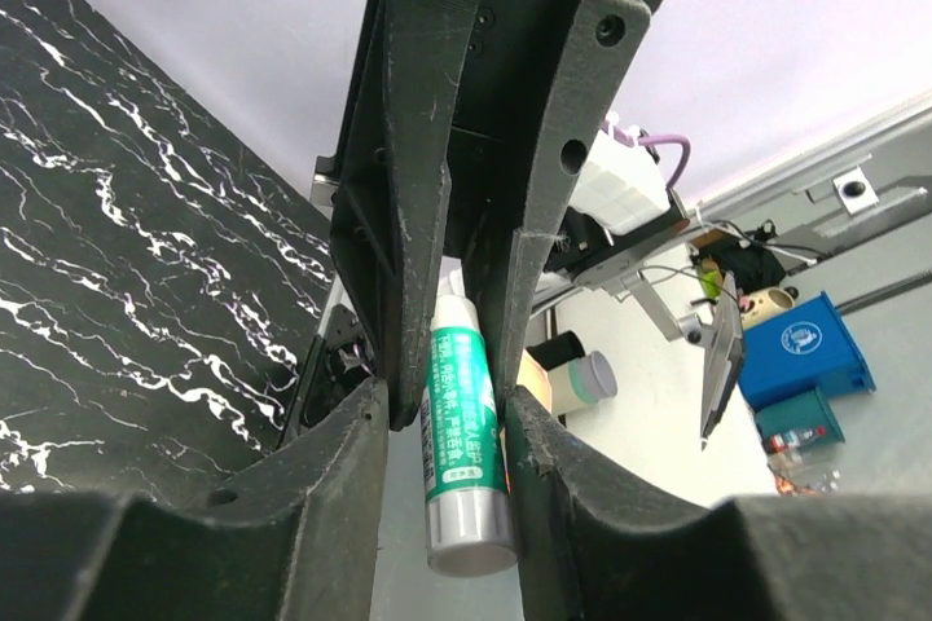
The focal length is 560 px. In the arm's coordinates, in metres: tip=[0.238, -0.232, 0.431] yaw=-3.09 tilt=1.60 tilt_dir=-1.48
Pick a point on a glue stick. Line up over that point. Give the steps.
Glue stick: at (469, 518)
Where the gripper would land: (444, 382)
Offset right in the picture ≈ -0.003 m
Offset up in the picture ≈ -0.041 m
Picture right, in the arm's axes = (cos(yaw), sin(yaw)) = (cos(-3.09), sin(-3.09)) = (-0.999, -0.052)
Picture up, in the arm's axes = (-sin(yaw), cos(yaw)) = (0.052, -0.999)
Move = offset right × picture right + offset up × picture up = -0.003 × (-0.999, -0.052) + (-0.041) × (0.052, -0.999) = (0.001, 0.041) m
Goal = tip + move = (0.238, -0.232) + (0.001, 0.041) = (0.239, -0.191) m
Distance to move = √(0.001² + 0.041²) = 0.041 m
Lined up to begin with (within 0.02 m)? 0.041 ≥ 0.02, so no
